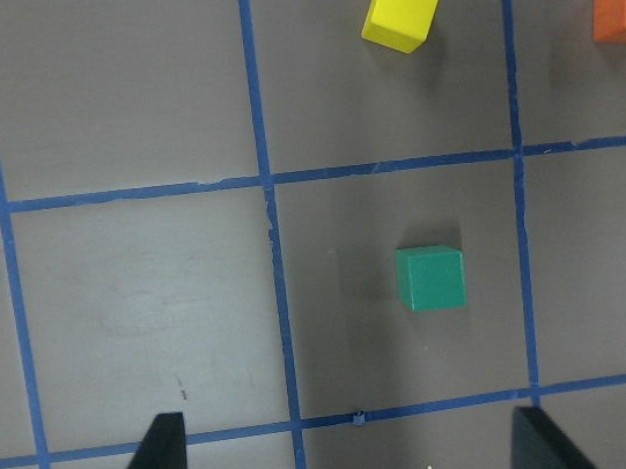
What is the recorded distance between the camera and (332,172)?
0.502 m

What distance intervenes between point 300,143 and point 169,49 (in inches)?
5.68

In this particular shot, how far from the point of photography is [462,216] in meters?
0.518

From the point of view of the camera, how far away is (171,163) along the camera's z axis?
19.18 inches

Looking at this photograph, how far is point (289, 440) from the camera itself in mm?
523

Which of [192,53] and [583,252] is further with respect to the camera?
[583,252]

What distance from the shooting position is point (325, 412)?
52.4 cm

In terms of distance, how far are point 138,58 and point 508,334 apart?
437 millimetres

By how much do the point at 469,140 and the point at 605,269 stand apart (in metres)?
0.190

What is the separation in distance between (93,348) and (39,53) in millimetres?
270

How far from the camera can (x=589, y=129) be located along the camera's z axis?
1.711 feet

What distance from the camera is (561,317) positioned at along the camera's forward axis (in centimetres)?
53.7

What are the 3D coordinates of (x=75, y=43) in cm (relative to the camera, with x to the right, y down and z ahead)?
(-21.0, -17.0, 46.9)

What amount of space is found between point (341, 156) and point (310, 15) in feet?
0.429

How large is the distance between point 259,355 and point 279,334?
0.090ft

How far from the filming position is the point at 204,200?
0.493 metres

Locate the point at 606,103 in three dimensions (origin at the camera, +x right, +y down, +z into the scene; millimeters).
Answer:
(283, -127, 521)

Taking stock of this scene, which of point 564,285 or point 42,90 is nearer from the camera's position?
point 42,90

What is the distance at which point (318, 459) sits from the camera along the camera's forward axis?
1.730 feet

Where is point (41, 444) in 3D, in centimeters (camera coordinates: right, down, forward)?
(-25.6, 19.8, 50.1)

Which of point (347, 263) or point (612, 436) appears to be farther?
point (612, 436)
